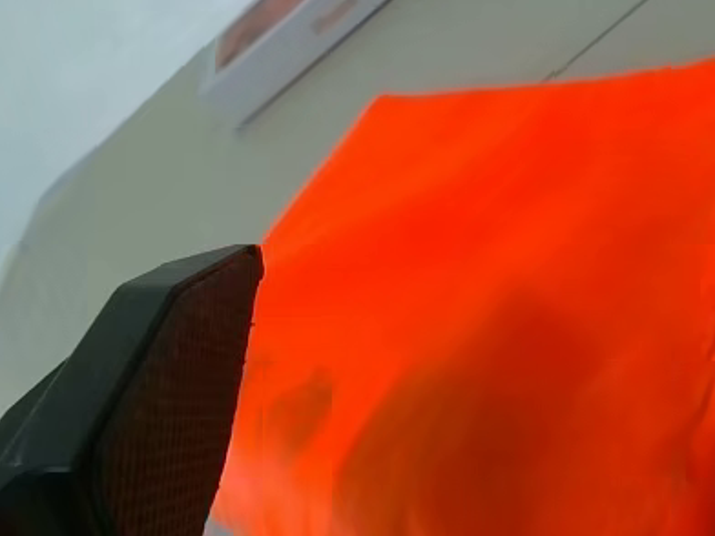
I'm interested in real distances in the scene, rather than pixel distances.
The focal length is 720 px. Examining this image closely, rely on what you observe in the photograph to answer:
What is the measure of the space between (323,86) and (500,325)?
0.24m

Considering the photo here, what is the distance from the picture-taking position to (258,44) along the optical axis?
38.8 cm

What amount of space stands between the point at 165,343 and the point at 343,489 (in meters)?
0.07

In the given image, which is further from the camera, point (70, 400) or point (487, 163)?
point (487, 163)

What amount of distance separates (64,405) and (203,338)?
20 millimetres

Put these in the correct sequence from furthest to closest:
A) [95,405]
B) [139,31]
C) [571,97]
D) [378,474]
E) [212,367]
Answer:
[139,31]
[571,97]
[378,474]
[212,367]
[95,405]

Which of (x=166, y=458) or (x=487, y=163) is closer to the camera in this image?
(x=166, y=458)

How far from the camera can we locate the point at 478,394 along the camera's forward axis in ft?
0.44

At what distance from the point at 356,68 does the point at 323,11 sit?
2.05 inches

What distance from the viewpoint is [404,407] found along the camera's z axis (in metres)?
0.14

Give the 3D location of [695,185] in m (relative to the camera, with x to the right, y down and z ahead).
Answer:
(0.068, -0.017, 0.139)

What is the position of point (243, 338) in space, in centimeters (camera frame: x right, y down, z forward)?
(-1.5, 0.9, 10.0)

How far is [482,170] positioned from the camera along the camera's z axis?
0.20 m

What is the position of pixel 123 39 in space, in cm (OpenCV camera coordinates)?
(-25.7, -25.3, 80.9)

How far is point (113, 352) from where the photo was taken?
0.07 meters

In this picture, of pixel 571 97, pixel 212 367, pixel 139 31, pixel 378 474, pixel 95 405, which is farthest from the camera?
pixel 139 31

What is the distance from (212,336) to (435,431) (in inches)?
2.35

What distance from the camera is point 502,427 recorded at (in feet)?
0.41

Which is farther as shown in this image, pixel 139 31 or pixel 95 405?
pixel 139 31

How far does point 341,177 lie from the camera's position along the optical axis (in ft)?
0.83

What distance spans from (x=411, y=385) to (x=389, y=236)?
6.6 centimetres

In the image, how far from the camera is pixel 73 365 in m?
0.07

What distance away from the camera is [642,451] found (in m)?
0.11
